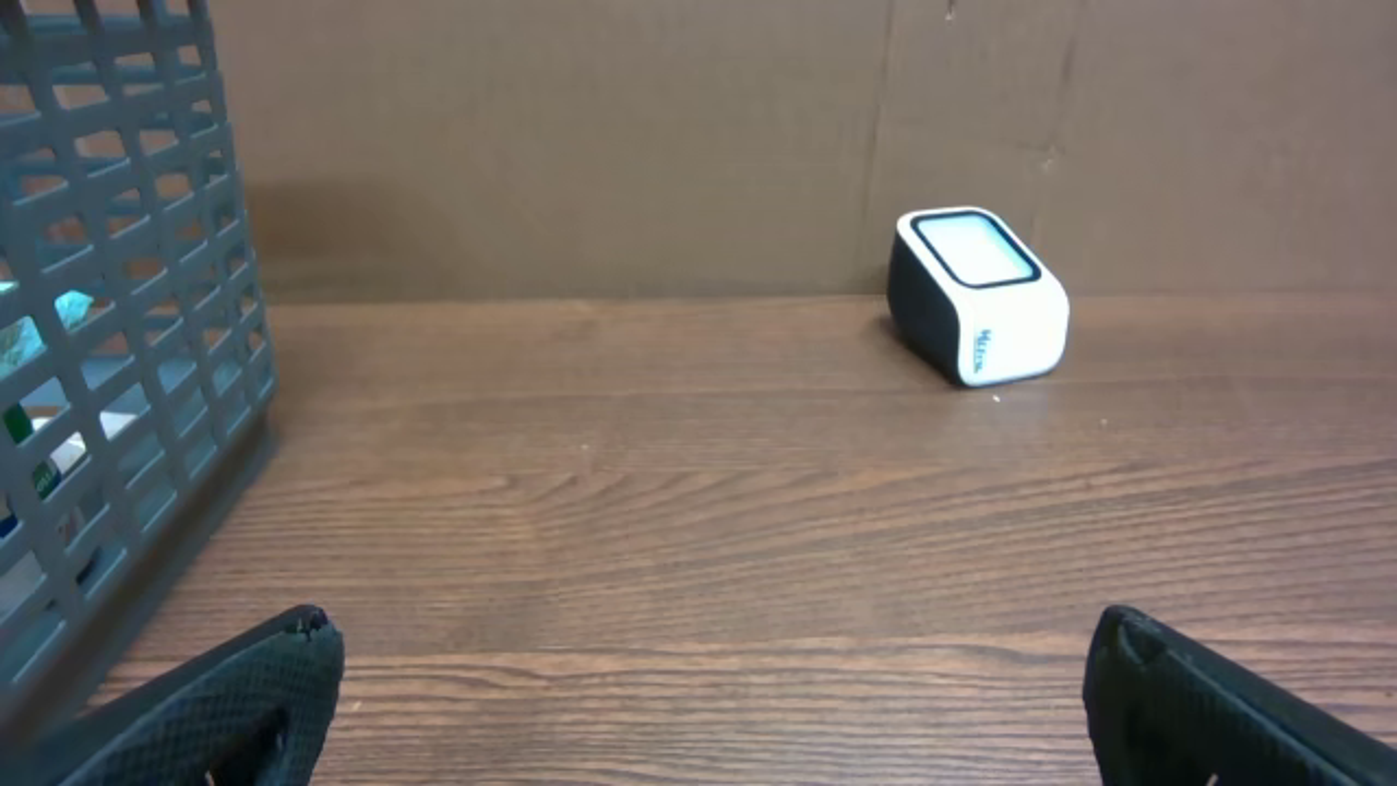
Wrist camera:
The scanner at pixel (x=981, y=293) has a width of 12 cm.
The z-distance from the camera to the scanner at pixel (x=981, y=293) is 47 cm.
